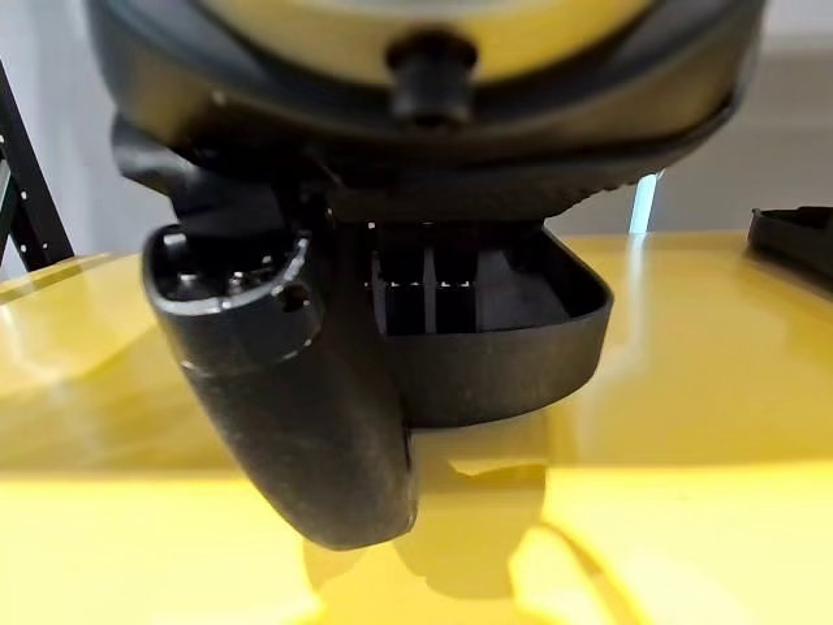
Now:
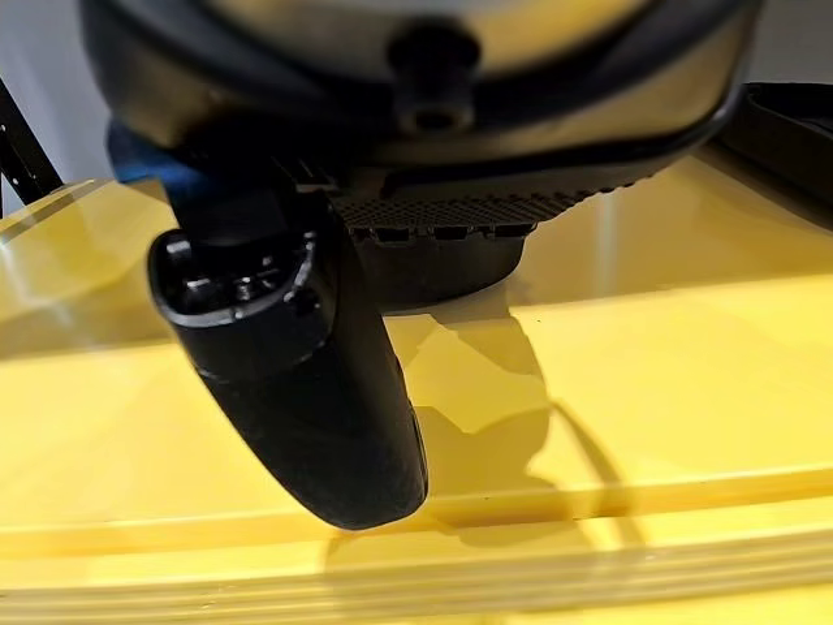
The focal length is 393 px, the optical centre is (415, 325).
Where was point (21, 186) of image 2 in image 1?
[28, 254]
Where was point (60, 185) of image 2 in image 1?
[70, 257]
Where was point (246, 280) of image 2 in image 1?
on the gripper
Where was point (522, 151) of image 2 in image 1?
on the gripper
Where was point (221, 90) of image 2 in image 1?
on the gripper
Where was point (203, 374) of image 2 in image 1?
on the gripper
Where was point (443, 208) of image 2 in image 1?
on the gripper
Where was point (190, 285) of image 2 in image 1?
on the gripper
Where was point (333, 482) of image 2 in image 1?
on the gripper
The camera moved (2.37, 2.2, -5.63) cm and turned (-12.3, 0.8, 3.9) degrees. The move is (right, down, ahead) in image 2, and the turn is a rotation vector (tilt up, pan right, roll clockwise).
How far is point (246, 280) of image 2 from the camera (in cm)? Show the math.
In image 1: it moves with the camera, so can't triangulate
Estimated depth ≈ 5.2 cm
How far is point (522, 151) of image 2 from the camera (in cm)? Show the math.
In image 1: it moves with the camera, so can't triangulate
Estimated depth ≈ 5.4 cm
